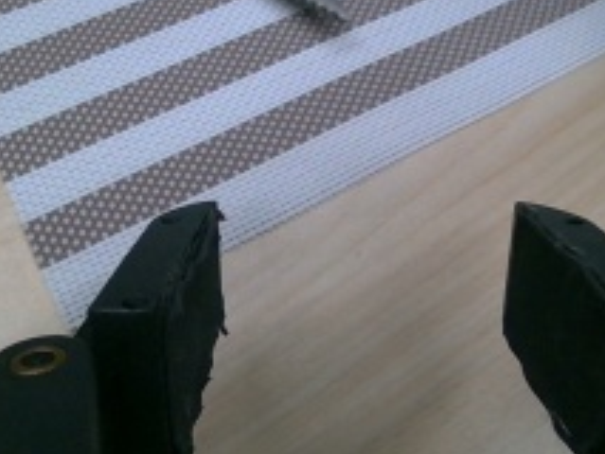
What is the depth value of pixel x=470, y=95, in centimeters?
15.0
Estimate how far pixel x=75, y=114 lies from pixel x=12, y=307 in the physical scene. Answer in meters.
0.046
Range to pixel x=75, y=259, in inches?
5.0
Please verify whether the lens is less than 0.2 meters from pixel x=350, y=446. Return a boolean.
true
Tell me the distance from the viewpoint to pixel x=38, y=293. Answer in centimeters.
12.5
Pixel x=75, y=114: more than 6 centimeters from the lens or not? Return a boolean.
true
